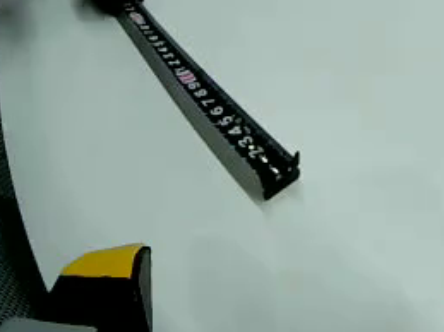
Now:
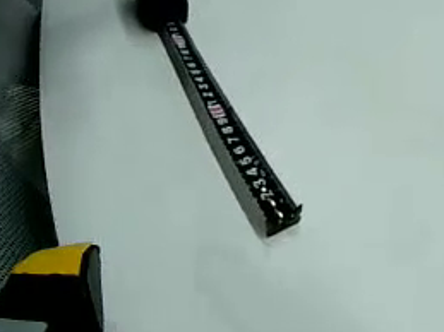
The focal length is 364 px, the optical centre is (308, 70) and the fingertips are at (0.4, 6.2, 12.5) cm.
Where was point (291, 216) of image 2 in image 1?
[288, 170]
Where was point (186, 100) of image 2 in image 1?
[151, 72]
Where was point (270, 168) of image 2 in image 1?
[255, 123]
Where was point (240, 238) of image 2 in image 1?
[233, 203]
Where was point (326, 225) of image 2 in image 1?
[328, 174]
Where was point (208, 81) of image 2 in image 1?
[173, 49]
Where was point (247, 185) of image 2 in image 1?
[232, 146]
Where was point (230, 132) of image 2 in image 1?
[204, 95]
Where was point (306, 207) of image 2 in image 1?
[301, 157]
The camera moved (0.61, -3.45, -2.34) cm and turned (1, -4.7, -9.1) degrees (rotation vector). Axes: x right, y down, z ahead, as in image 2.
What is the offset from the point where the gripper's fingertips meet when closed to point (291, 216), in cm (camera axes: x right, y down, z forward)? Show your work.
Match in image 1: (288, 170)
Lens distortion: too large to triangulate
Estimated depth ≈ 20.9 cm
Right of the camera ≈ -1.1 cm
Down from the camera ≈ 8.9 cm
Offset = (right, down, depth) - fingertips = (-1.1, 8.9, 20.9) - (0.4, 6.2, 12.5) = (-1.5, 2.7, 8.4) cm
Between the fingers? no
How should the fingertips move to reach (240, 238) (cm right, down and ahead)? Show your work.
Match in image 1: (233, 203)
Lens distortion: too large to triangulate
Estimated depth ≈ 20.3 cm
Right of the camera ≈ -4.2 cm
Down from the camera ≈ 10.3 cm
Offset = (right, down, depth) - fingertips = (-4.2, 10.3, 20.3) - (0.4, 6.2, 12.5) = (-4.6, 4.1, 7.8) cm
Between the fingers? no
